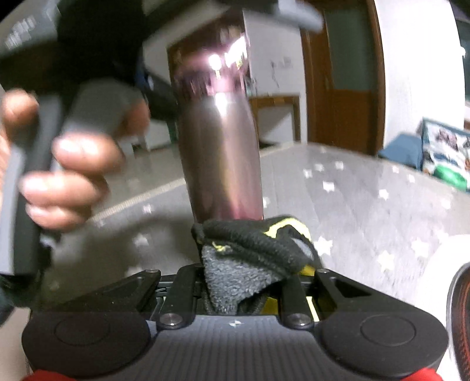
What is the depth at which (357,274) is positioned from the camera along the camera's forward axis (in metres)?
0.18

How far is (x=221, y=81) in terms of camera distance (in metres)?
0.12

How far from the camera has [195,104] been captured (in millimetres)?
121

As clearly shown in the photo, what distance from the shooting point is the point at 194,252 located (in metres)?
0.25

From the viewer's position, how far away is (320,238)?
0.24 m
